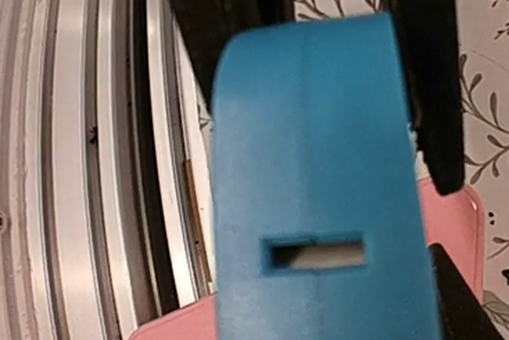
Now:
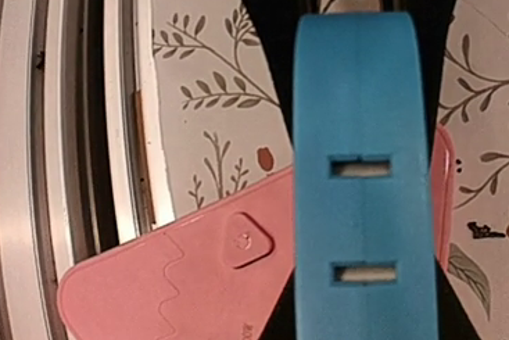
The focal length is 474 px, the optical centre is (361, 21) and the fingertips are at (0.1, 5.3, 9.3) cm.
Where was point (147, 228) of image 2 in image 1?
[205, 289]
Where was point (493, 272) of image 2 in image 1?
out of view
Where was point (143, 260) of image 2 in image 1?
[201, 322]
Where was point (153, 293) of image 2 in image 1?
out of view
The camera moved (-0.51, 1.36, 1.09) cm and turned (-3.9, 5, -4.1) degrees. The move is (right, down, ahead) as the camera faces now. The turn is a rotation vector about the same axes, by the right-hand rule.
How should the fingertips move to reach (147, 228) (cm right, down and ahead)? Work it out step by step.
Same point in image 1: (205, 289)
Lens distortion: too large to triangulate
Depth by eye ≈ 14.9 cm
Right of the camera ≈ -7.8 cm
Down from the camera ≈ 7.5 cm
From the fingertips = (right, down, depth) - fingertips = (-7.8, 7.5, 14.9) - (0.1, 5.3, 9.3) = (-7.9, 2.2, 5.6) cm
If I closed now, would that point be between the fingertips? no
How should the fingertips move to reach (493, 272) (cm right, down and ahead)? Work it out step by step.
Same point in image 1: out of view, so can't triangulate
Depth by eye ≈ 14.1 cm
Right of the camera ≈ 4.5 cm
Down from the camera ≈ 8.5 cm
From the fingertips = (right, down, depth) - fingertips = (4.5, 8.5, 14.1) - (0.1, 5.3, 9.3) = (4.4, 3.2, 4.8) cm
If I closed now, would that point be between the fingertips? no
